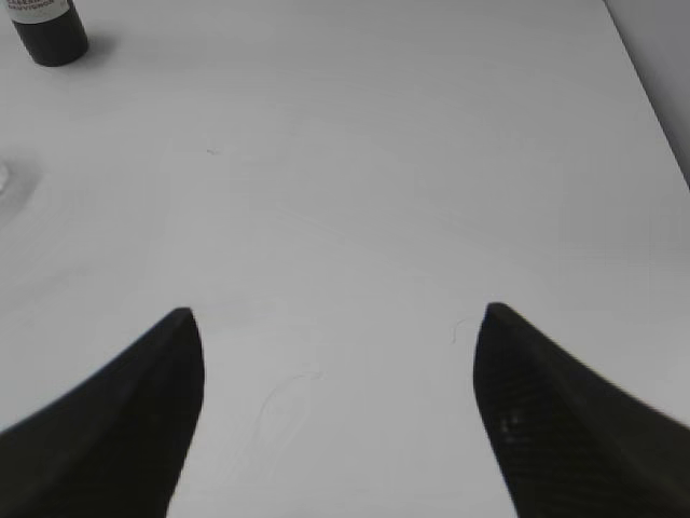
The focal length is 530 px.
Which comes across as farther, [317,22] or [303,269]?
[317,22]

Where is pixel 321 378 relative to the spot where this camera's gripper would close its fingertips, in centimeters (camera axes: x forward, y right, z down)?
(22.0, -1.5, 6.4)

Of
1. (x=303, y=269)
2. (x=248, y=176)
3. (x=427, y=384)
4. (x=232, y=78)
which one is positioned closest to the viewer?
(x=427, y=384)

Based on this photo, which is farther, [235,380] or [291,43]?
[291,43]

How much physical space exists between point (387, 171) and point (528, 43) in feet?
0.78

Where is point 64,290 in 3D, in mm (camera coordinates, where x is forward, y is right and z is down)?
(380, -202, 37)

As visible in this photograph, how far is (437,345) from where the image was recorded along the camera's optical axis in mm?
354

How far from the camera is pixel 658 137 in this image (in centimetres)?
47.5

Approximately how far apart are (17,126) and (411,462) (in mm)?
444

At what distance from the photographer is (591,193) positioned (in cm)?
43.4

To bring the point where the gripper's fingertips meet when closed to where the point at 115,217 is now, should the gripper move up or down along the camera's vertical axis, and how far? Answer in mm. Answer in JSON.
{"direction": "up", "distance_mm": 43}

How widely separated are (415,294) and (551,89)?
0.27 metres

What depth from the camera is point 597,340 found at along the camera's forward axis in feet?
1.17

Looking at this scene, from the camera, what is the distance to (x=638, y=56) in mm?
562

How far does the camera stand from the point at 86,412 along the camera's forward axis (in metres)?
0.08

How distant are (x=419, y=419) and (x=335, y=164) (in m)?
0.22

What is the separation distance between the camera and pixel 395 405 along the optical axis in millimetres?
331

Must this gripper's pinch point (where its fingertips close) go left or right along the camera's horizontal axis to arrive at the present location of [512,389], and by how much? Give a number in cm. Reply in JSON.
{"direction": "right", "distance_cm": 3.2}

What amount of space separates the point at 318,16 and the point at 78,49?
252mm

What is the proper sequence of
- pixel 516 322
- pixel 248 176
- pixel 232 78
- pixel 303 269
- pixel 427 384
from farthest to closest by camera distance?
1. pixel 232 78
2. pixel 248 176
3. pixel 303 269
4. pixel 427 384
5. pixel 516 322

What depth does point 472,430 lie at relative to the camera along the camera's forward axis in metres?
0.32

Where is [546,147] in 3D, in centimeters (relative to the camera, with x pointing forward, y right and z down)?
(46.7, 17.4, -8.1)

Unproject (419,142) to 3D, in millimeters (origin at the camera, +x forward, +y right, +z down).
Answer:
(471, 65, -86)

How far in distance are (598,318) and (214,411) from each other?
263mm

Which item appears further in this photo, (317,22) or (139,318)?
(317,22)

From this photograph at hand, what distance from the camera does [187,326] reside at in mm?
108

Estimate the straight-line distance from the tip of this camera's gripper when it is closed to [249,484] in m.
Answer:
0.22
